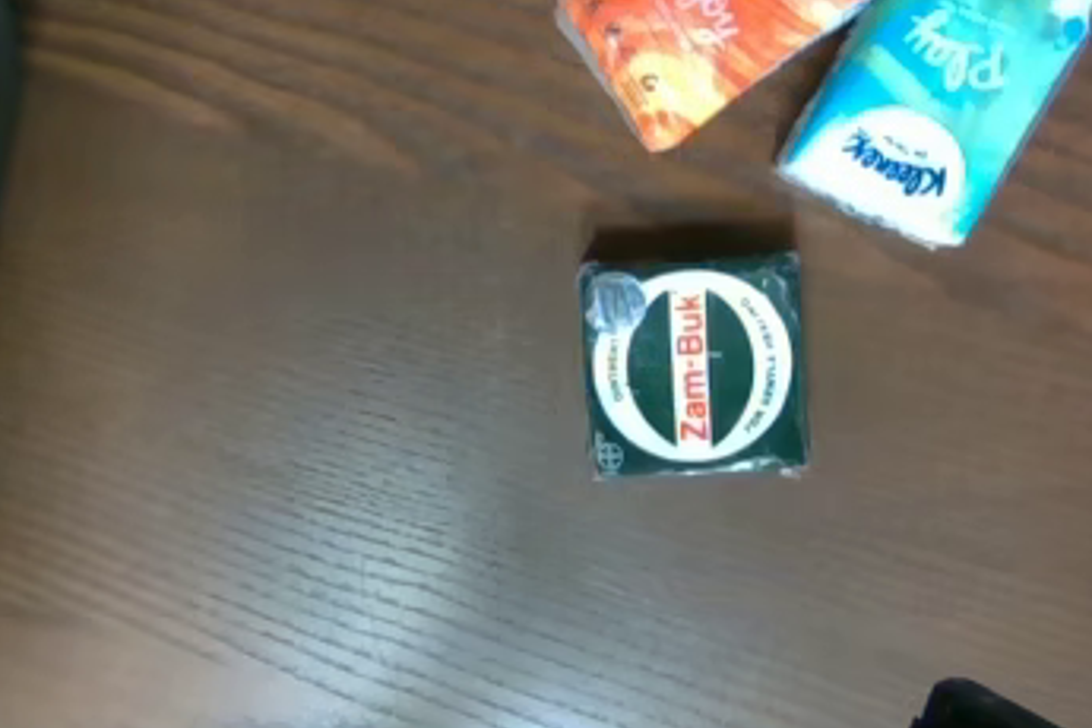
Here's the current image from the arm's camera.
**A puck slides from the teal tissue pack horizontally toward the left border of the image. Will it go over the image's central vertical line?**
Yes

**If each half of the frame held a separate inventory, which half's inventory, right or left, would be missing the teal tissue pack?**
Left

